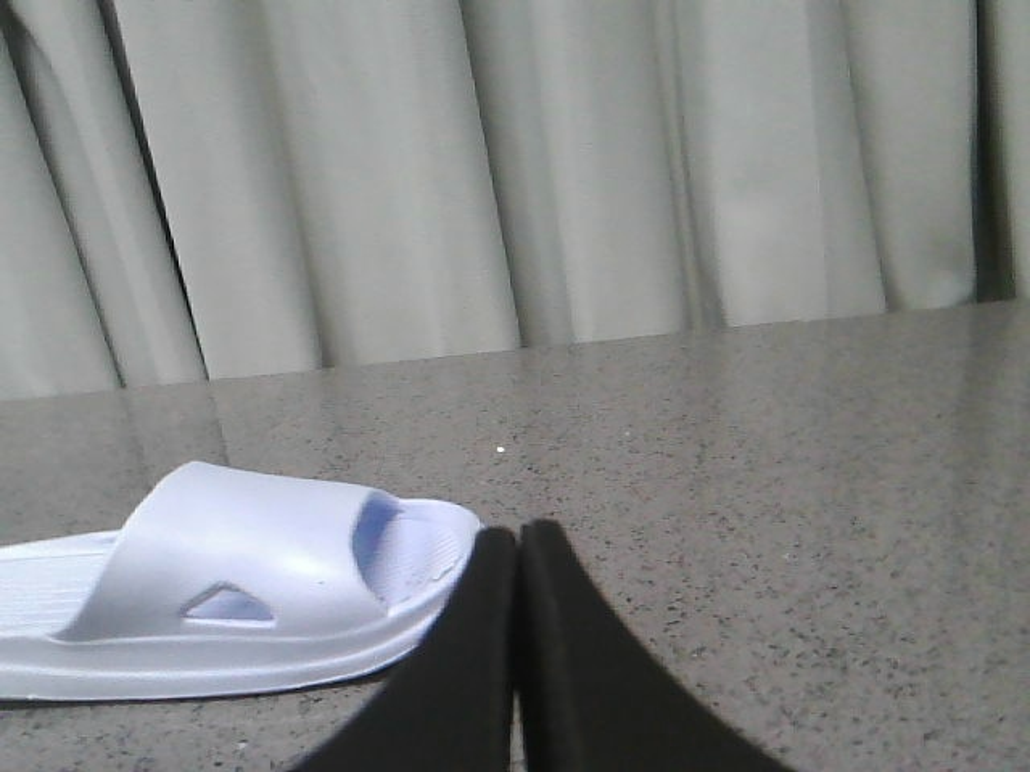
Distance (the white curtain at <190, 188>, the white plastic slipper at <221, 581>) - 0.433 m.
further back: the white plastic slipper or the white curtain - The white curtain.
